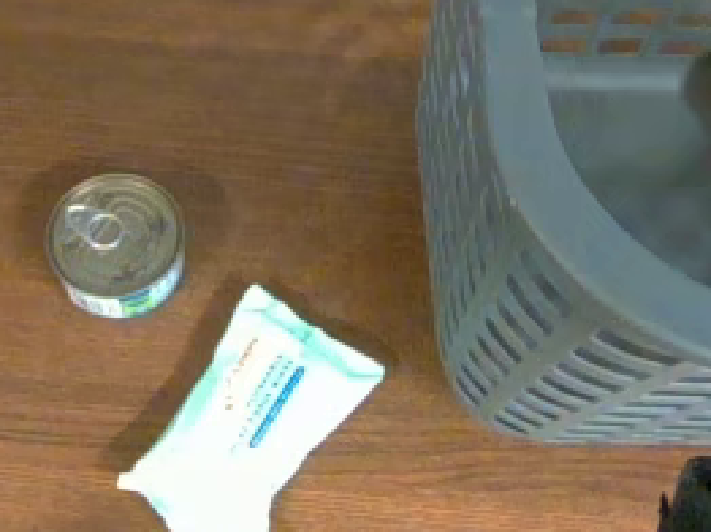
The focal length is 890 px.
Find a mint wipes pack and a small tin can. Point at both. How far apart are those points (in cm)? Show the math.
Mint wipes pack: at (283, 386), depth ≈ 44.9 cm
Small tin can: at (115, 234), depth ≈ 48.4 cm
Gap in the image plane ≈ 11.8 cm
Depth gap = 48.4 - 44.9 = 3.5 cm
Total distance = sqrt(gap in the image plane^2 + depth gap^2) = sqrt(11.8^2 + 3.5^2) = 12.3 cm
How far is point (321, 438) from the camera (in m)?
0.45
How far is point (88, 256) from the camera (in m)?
0.48
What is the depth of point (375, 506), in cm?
45.0
